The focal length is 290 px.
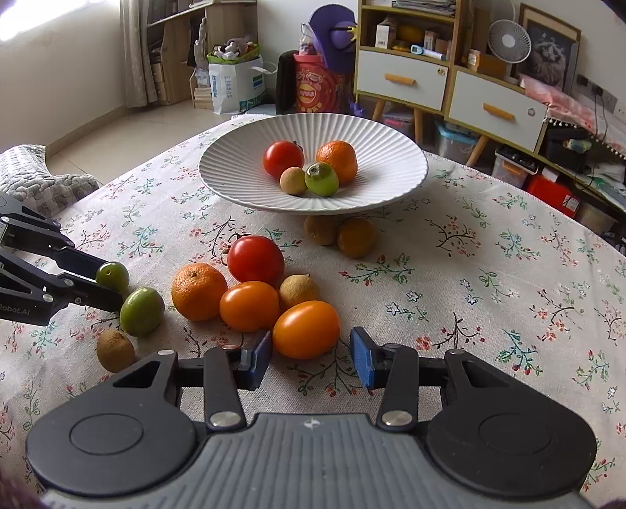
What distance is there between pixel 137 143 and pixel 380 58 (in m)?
1.240

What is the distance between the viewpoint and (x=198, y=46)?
1199 mm

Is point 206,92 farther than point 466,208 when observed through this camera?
Yes

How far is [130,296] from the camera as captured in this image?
0.520 ft

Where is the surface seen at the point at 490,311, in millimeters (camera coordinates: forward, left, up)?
(176, -127, -32)

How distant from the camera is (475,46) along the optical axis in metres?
0.725

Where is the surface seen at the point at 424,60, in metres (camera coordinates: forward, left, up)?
(0.797, -0.411, 0.738)

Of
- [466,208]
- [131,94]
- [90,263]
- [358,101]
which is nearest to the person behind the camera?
[90,263]

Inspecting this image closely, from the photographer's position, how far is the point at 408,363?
8.2cm

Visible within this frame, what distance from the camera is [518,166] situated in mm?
820

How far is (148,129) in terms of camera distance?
1377 mm

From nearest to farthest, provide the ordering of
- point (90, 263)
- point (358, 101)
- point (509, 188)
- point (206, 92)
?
point (90, 263), point (509, 188), point (358, 101), point (206, 92)

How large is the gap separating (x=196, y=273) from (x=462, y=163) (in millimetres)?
1186

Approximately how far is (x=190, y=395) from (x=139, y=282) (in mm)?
104

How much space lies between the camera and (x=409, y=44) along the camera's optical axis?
33.78 inches

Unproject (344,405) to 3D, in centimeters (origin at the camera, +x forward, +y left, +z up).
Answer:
(13.8, -1.7, -7.2)

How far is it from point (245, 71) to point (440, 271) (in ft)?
4.992

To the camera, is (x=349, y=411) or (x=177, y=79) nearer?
(x=349, y=411)

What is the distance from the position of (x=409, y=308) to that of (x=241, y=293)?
0.343 ft

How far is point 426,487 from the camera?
1.40 inches

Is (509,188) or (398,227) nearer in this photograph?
(398,227)

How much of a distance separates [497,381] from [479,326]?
0.391 feet

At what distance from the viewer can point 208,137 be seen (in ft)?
1.270
